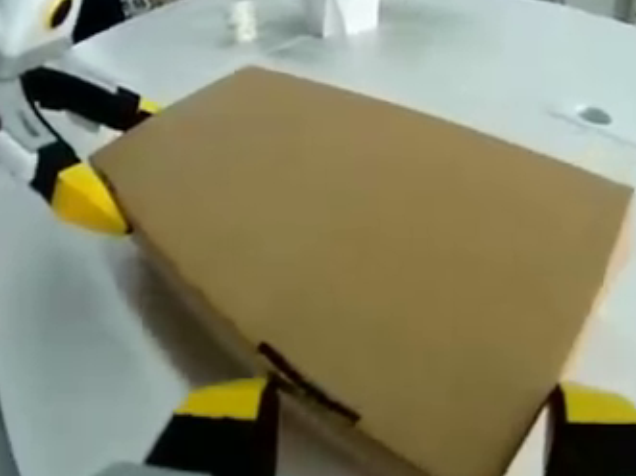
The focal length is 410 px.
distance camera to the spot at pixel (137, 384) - 22.4cm
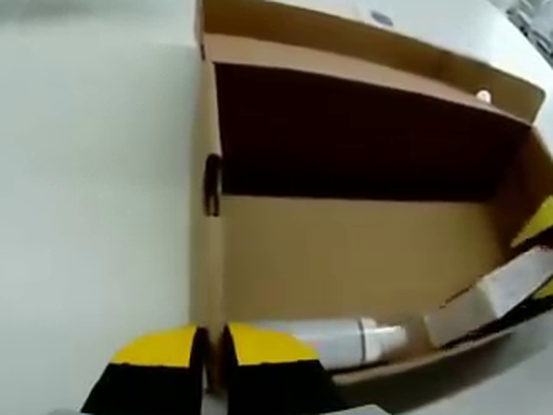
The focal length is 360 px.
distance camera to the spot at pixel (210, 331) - 11.6cm
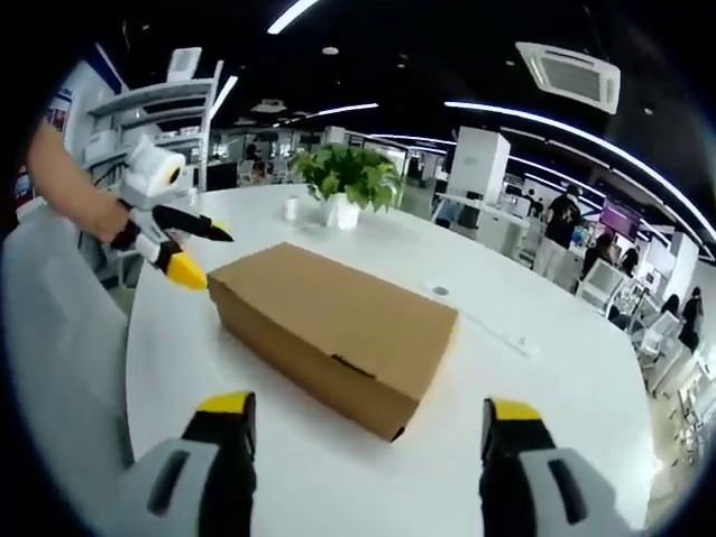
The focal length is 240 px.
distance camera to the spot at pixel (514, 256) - 268.9cm
